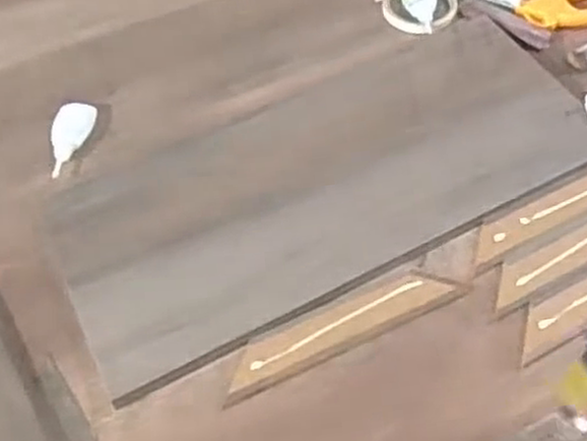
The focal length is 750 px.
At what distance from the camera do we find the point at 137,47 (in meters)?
0.870

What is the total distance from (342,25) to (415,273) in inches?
13.30

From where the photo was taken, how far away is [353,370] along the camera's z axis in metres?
0.649

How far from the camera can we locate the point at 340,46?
2.773 ft

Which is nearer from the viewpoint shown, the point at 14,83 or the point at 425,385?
the point at 425,385

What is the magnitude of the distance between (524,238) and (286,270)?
0.734ft

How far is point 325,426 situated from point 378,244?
16.7cm

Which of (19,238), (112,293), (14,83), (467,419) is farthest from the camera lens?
(14,83)

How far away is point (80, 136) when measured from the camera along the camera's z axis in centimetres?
80.3

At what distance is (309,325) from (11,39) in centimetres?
50.9

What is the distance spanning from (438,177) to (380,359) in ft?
0.590

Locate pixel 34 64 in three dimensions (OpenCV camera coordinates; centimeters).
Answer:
(-29.7, -17.9, 87.2)

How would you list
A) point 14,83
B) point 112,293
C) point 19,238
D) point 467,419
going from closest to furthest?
point 467,419 → point 112,293 → point 19,238 → point 14,83

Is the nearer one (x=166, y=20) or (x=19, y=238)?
(x=19, y=238)

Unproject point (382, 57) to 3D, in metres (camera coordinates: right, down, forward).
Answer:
(0.095, -0.173, 0.789)

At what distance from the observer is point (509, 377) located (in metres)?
0.631

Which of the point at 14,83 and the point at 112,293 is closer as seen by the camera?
the point at 112,293

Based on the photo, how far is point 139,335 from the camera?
665 mm

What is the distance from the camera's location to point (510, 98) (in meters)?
0.748

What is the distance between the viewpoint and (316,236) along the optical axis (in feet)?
2.297

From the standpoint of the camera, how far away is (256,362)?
65.0 centimetres

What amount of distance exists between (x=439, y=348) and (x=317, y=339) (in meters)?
0.105

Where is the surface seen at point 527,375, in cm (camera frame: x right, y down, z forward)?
(19.5, 12.8, 63.0)
